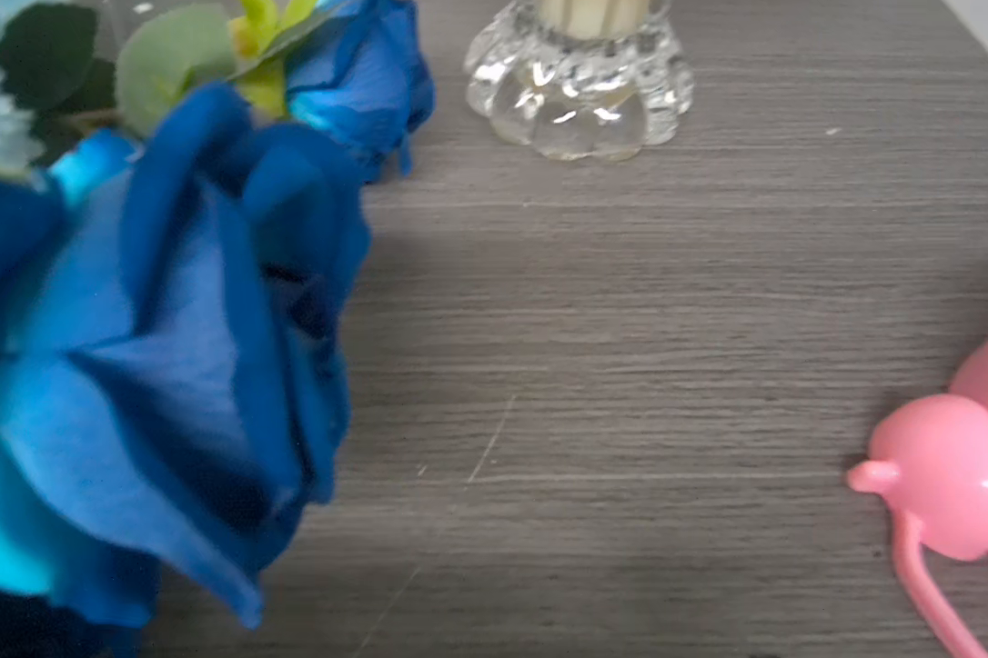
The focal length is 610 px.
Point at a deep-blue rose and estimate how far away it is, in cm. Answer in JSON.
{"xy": [85, 362], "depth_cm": 7.5}
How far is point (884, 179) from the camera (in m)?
0.230
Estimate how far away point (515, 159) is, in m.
0.232
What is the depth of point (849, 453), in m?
0.164
